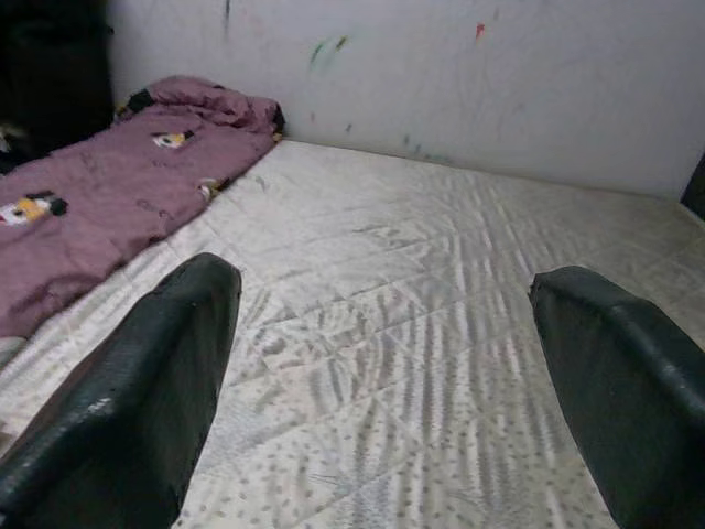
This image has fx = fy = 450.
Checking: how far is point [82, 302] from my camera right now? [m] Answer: 0.662 metres
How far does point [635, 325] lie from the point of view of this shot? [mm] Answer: 71 millimetres
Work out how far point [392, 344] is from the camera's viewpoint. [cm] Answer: 66.0 centimetres
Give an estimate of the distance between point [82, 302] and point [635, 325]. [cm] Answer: 74.4 centimetres
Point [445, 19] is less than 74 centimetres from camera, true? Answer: nope
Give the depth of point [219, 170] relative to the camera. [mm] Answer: 1082 millimetres
